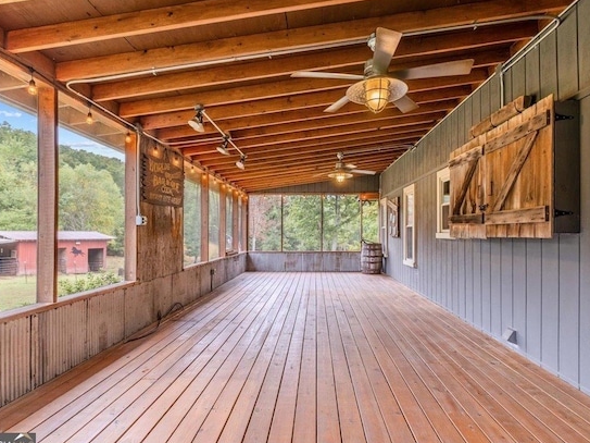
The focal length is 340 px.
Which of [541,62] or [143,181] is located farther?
[143,181]

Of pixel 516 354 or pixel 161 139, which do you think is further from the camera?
pixel 161 139

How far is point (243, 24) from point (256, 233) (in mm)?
8579

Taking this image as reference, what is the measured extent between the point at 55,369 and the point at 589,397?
4.25m

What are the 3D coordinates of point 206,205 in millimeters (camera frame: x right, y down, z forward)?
(-1811, -338, 7093)

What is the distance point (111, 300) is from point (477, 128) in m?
4.58

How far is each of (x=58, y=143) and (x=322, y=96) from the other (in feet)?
9.43

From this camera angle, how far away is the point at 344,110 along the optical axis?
482cm

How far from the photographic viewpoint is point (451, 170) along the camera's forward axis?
444 cm

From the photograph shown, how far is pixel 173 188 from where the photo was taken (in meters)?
5.30

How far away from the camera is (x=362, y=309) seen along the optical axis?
5.26 metres

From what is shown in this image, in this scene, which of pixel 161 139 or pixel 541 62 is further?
pixel 161 139

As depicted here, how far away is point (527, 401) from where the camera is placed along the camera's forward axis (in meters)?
2.34

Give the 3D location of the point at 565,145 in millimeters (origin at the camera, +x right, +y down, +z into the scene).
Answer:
(2101, -591, 2491)

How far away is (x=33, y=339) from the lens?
2749 millimetres

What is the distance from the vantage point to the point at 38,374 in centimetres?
280

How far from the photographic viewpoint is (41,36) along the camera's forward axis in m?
2.63

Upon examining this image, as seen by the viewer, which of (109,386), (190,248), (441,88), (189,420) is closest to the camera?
(189,420)

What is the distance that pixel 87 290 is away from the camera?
3597 millimetres

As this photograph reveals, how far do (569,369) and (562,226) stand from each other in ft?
3.80

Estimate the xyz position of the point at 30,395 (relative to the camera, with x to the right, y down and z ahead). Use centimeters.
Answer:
(-200, 132, 266)

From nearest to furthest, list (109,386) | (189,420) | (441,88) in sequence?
(189,420) < (109,386) < (441,88)

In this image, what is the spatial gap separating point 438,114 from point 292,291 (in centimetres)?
433
